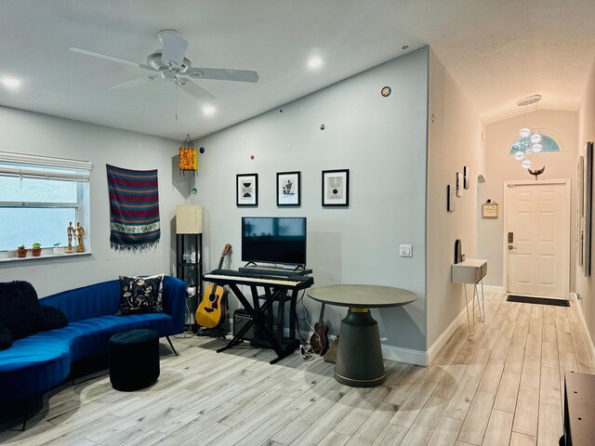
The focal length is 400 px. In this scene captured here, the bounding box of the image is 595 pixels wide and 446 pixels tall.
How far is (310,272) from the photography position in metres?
4.14

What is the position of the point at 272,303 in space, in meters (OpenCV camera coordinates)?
(-0.27, 0.88, 4.36)

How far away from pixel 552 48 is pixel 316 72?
2.31 meters

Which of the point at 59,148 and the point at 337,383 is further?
the point at 59,148

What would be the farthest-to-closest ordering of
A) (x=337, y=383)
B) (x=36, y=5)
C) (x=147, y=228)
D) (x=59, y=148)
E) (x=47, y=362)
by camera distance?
(x=147, y=228) → (x=59, y=148) → (x=337, y=383) → (x=47, y=362) → (x=36, y=5)

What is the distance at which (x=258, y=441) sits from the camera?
240 centimetres

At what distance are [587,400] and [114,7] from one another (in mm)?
2996

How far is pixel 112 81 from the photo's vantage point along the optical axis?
331 cm

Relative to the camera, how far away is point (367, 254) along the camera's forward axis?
3.94 metres

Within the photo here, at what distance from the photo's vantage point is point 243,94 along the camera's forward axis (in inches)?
156

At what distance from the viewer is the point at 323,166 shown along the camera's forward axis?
4.21 m

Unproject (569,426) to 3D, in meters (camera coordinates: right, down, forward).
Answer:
(0.89, 0.67, 1.30)

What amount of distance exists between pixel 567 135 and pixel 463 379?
5.07 m

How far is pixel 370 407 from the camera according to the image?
2.84 metres

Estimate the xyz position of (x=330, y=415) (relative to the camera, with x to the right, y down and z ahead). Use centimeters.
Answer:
(23, 132, 272)

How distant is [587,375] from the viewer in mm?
1706

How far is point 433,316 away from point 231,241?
2.45 meters

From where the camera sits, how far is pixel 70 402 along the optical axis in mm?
2934

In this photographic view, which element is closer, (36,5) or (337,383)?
(36,5)

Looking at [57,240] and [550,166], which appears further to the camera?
[550,166]

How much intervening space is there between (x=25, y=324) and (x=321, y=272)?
2678 mm

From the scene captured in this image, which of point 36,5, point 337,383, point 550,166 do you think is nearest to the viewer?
point 36,5

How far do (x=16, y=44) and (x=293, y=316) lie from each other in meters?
3.16
